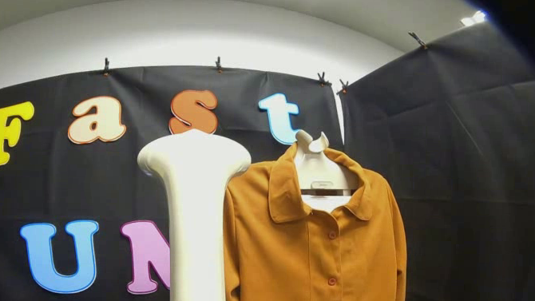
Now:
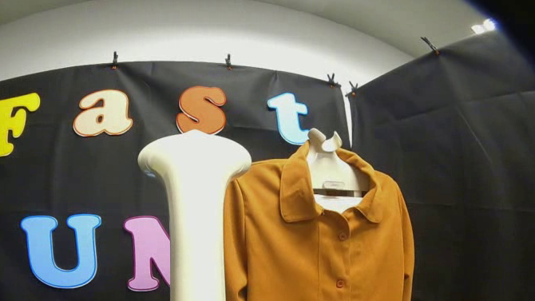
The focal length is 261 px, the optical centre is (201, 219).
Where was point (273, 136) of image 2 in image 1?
[265, 137]
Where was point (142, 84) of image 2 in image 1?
[134, 90]
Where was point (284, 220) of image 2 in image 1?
[273, 221]
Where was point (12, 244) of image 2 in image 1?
[12, 252]
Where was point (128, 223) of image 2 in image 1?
[125, 228]
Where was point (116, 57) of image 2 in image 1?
[107, 64]
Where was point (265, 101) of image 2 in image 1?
[256, 103]
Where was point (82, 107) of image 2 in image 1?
[76, 114]
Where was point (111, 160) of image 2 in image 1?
[106, 166]
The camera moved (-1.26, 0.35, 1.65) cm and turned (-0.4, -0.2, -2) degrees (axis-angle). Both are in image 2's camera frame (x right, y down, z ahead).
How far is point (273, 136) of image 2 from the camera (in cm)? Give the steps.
In image 1: (265, 137)
Lens distortion: too large to triangulate
Estimated depth: about 102.4 cm
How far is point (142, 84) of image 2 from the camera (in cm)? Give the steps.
In image 1: (134, 90)
Lens distortion: too large to triangulate
Estimated depth: about 92.1 cm
